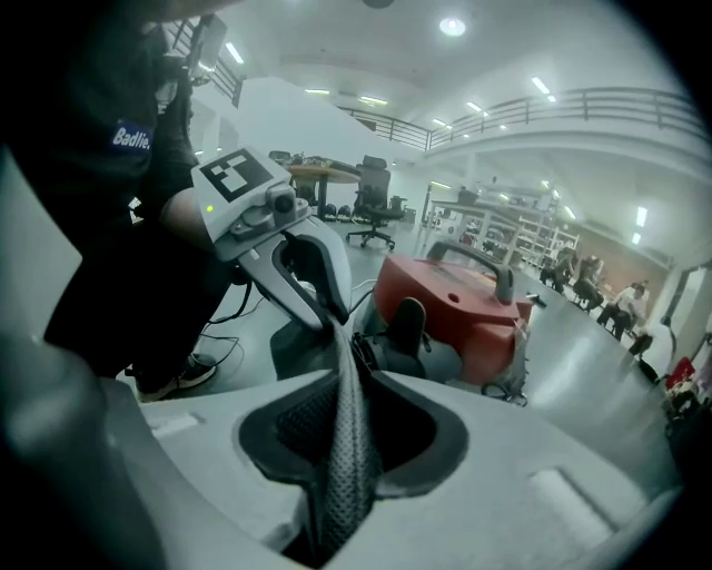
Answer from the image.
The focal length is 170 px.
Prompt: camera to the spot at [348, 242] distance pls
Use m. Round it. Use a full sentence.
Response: From the lens, the spot at [348, 242] is about 2.2 m away.

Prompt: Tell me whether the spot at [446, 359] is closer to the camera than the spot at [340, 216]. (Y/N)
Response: Y

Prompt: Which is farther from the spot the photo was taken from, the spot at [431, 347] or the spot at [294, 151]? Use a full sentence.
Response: Of the spot at [431, 347] and the spot at [294, 151], the one sitting further away is the spot at [294, 151].

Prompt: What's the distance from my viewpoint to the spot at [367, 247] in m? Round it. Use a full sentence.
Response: The picture puts the spot at [367, 247] at a depth of 2.0 m.

